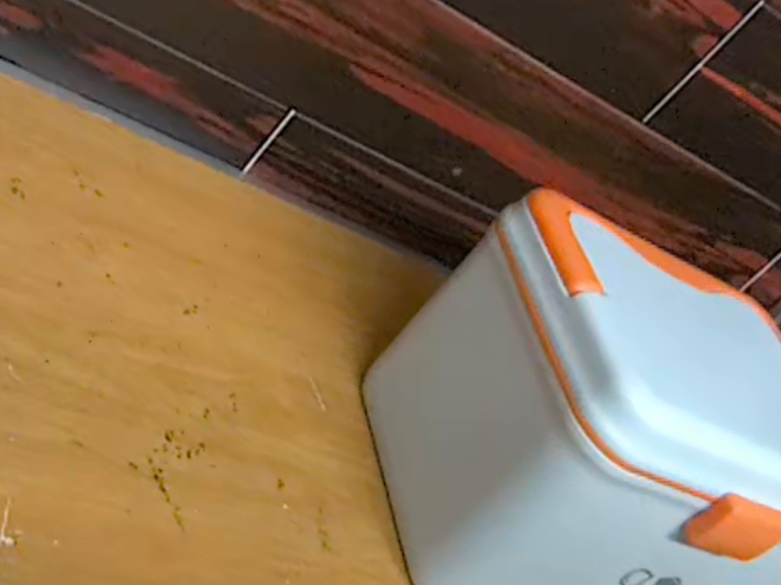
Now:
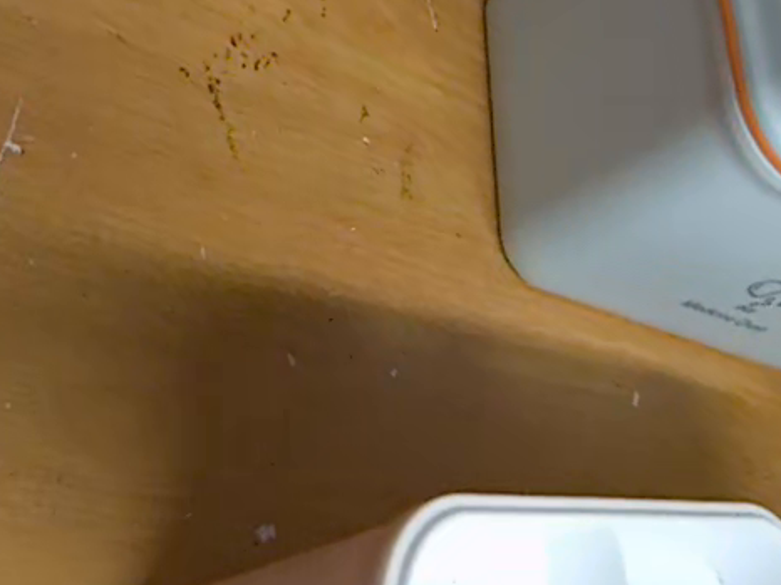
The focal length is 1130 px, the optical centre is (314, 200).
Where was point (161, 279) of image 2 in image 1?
out of view
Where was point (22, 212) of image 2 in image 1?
out of view
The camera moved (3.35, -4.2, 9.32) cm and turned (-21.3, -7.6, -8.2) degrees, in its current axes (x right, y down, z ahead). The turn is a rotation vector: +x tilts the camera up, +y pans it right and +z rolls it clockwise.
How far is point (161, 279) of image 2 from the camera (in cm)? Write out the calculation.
In image 1: out of view, so can't triangulate
Depth ≈ 37.2 cm
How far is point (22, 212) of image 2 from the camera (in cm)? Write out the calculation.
In image 1: out of view, so can't triangulate
Depth ≈ 35.0 cm
